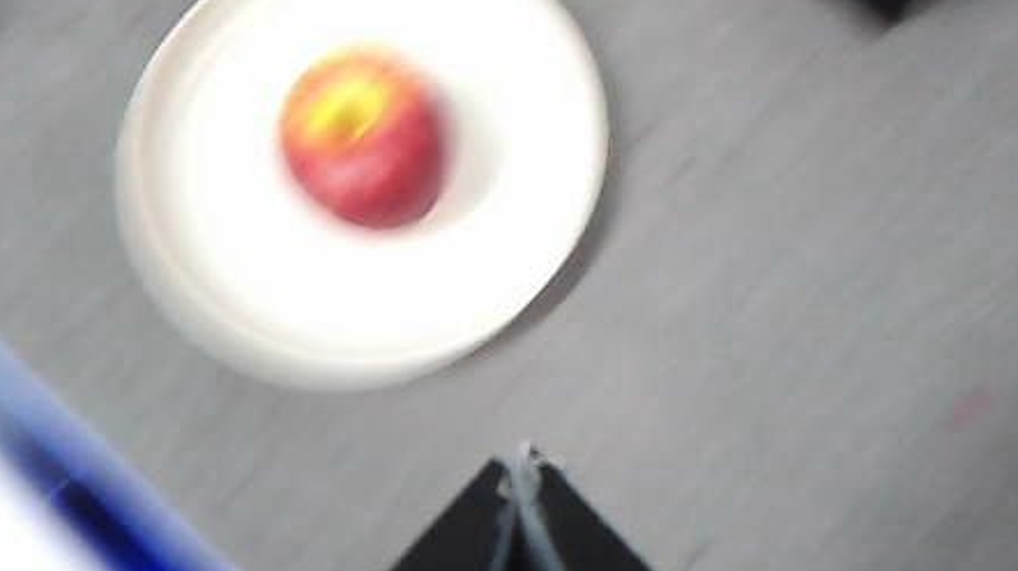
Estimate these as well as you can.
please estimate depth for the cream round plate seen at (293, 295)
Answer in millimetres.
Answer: 443 mm
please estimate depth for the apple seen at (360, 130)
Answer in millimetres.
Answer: 401 mm
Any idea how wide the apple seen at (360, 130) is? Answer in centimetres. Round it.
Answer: 6 cm
